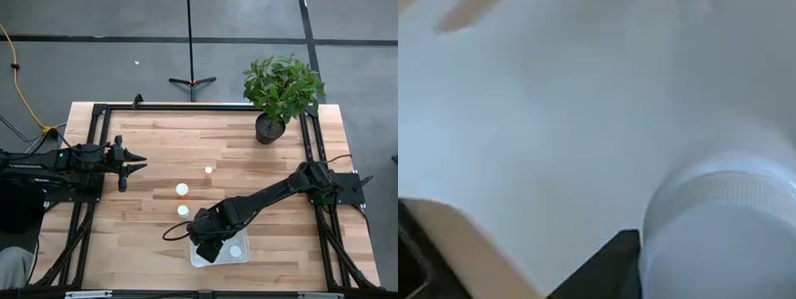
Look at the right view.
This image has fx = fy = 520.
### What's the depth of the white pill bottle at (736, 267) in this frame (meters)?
0.088 meters.

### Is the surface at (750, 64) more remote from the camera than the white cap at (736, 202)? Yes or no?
Yes.

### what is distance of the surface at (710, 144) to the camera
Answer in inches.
7.8 inches.

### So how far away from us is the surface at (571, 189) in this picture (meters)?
0.223 meters.

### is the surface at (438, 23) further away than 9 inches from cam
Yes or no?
No.

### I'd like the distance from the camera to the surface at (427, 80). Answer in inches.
6.3 inches.

